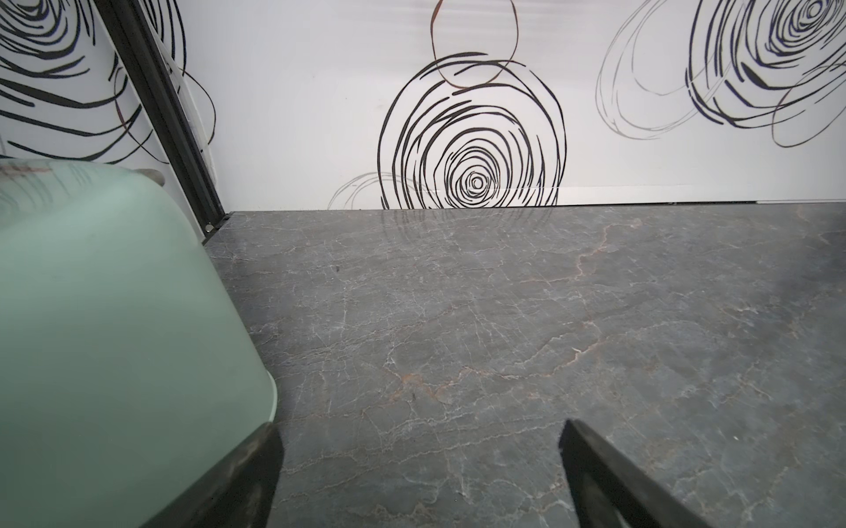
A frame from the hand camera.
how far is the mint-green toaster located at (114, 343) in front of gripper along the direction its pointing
approximately 0.023 m
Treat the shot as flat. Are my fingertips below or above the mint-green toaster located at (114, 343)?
below
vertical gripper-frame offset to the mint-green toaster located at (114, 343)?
up by 0.015 m
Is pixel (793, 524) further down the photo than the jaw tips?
yes
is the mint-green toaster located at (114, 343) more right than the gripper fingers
no
